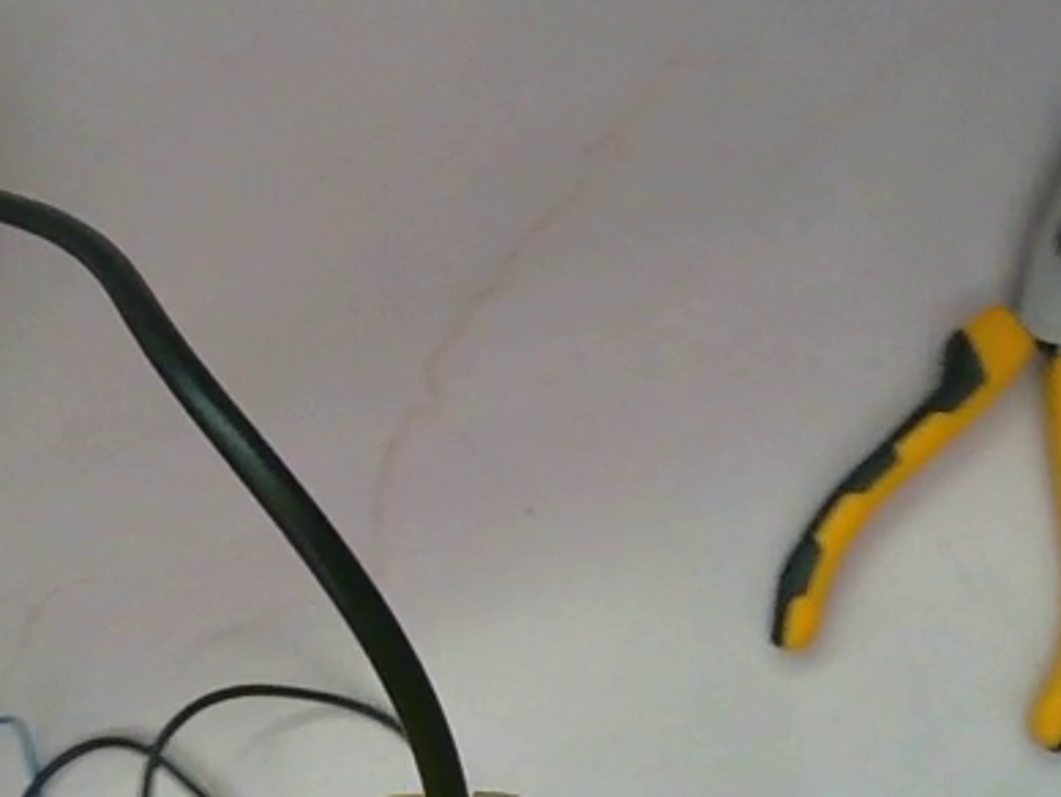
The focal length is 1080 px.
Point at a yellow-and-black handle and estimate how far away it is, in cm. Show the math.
Position in the image: (988, 350)
Opposite edges: (773, 626), (1016, 314)
Size in pixels = √((1016 - 773)² + (626 - 314)²) = 395 px
Actual size ≈ 9.3 cm
Distance from the camera = focal length × actual size / size in pixels = 1080 × 9.3 / 395 = 25.4 cm
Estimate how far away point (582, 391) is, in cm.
28.9
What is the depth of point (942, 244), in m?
0.27
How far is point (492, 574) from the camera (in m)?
0.29
